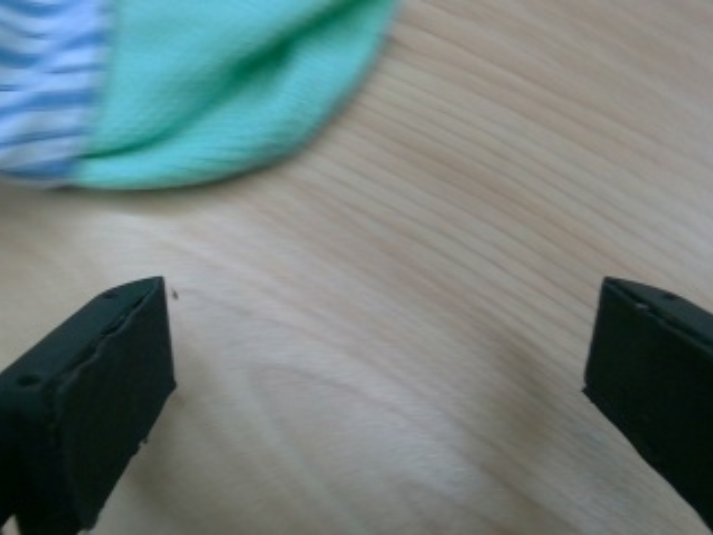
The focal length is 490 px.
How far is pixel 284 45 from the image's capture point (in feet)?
0.45

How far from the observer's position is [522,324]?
0.12 meters

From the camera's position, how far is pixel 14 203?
0.384 ft

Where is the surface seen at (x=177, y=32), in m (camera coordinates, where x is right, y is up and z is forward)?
(-0.048, 0.063, 0.128)

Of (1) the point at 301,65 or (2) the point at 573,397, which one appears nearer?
(2) the point at 573,397

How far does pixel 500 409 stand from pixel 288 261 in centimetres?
6.0

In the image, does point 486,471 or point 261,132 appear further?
point 261,132

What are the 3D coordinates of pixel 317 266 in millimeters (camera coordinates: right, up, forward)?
(-10, 0, 119)

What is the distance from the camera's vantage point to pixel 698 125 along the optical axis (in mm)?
154

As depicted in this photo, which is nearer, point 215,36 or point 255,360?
point 255,360

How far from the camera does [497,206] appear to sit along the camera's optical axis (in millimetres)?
132

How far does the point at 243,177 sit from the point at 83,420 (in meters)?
0.08

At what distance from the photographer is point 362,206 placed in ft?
0.42

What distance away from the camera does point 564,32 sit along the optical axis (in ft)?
0.54

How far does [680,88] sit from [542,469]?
13.3 cm

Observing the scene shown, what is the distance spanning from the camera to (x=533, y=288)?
123 mm

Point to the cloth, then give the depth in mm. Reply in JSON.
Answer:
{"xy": [145, 76], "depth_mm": 124}

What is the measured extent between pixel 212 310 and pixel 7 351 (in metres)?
0.04
